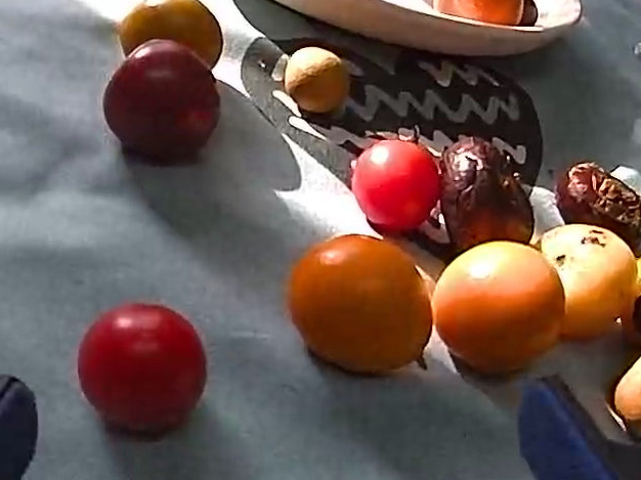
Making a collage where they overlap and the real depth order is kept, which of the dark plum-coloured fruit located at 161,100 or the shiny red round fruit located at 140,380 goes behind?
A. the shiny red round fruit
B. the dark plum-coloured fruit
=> B
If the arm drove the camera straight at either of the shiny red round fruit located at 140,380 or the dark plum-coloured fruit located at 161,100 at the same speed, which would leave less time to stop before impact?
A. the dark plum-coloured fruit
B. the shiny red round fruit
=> B
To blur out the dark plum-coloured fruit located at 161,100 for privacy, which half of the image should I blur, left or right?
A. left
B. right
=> A
